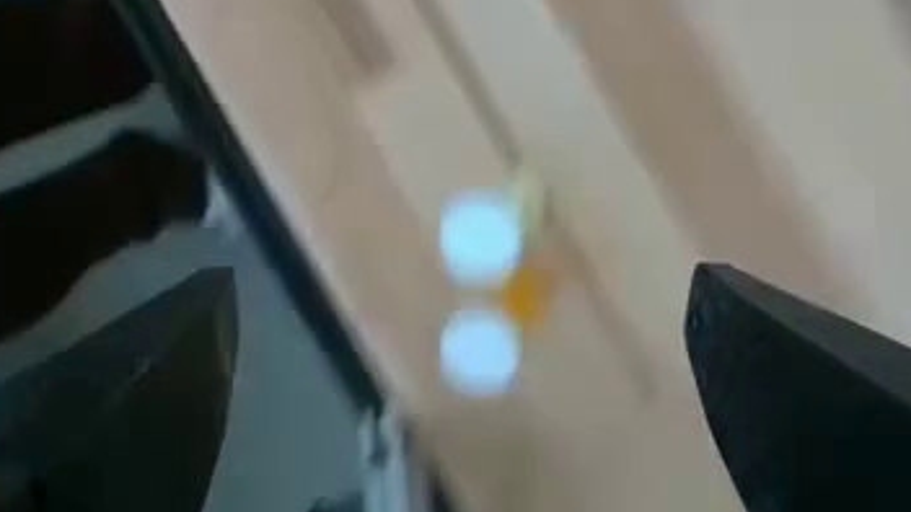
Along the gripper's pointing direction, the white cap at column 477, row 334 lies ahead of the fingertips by 13.4 centimeters.
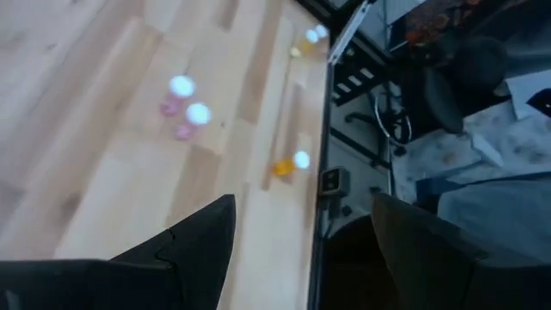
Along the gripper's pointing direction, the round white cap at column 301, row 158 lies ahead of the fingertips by 28.5 centimeters.
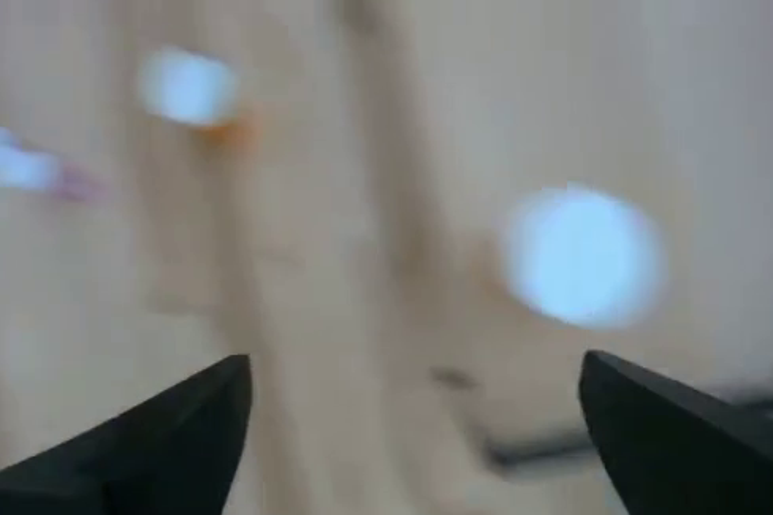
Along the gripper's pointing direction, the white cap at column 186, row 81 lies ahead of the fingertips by 25.1 centimeters.
